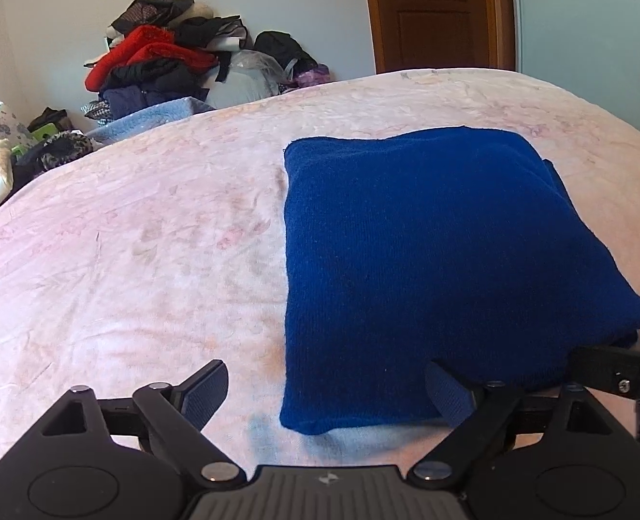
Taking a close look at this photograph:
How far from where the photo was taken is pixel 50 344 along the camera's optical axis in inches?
8.94

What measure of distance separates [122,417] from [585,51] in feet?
4.148

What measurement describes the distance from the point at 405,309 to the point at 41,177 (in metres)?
0.824

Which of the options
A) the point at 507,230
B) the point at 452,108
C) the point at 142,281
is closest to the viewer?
the point at 507,230

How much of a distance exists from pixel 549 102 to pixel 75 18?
2867mm

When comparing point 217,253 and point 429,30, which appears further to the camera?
point 429,30

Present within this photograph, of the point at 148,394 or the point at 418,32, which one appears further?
the point at 418,32

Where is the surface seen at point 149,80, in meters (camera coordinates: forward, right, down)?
(1.446, -0.820, -0.872)

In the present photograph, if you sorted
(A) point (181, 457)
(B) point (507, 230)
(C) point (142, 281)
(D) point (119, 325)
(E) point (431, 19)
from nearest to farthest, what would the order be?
1. (A) point (181, 457)
2. (B) point (507, 230)
3. (D) point (119, 325)
4. (C) point (142, 281)
5. (E) point (431, 19)

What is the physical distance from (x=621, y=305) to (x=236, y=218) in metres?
0.302

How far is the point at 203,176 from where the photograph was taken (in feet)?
1.339

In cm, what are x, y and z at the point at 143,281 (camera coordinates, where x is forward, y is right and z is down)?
(26.9, -14.4, 1.6)

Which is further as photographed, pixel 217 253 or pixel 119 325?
pixel 217 253

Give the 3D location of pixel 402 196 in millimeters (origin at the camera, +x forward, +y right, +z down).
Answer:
(223, 52, -41)

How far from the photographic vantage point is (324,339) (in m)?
0.156

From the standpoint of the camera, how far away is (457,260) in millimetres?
176

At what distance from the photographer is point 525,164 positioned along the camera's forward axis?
0.239 metres

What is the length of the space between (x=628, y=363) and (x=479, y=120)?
1.390 feet

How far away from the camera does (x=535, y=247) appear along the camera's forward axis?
0.565 feet

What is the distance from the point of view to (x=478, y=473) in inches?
2.13

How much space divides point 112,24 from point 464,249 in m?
2.299

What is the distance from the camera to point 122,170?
1.647ft

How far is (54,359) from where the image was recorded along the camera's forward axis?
0.703 feet
